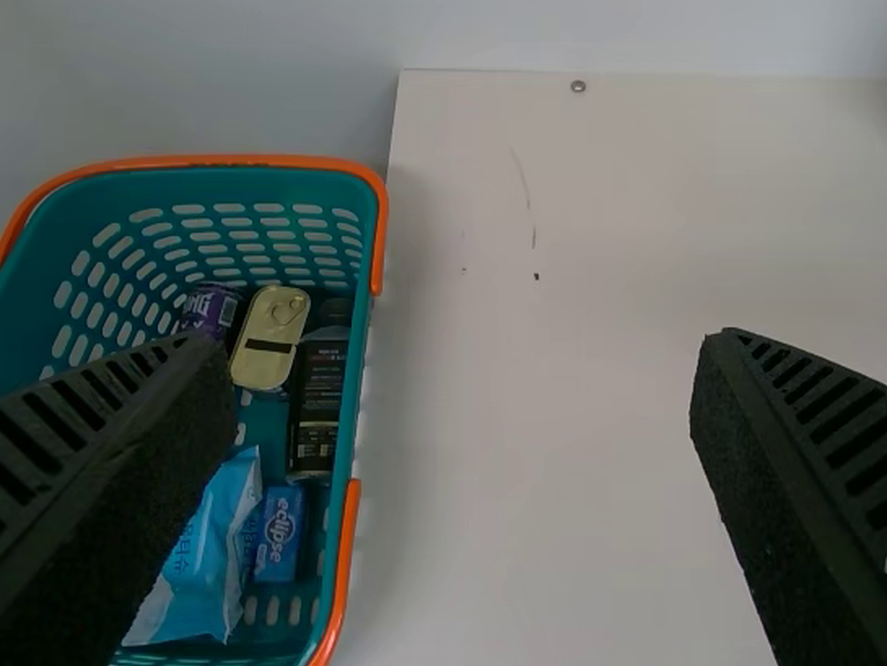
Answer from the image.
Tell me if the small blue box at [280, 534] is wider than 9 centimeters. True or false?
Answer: False
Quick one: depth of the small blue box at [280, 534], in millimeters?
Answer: 521 millimeters
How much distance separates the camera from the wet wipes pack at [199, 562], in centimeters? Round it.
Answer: 49 centimeters
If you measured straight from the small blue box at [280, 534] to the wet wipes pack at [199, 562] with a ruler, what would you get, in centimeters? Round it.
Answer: 6 centimeters
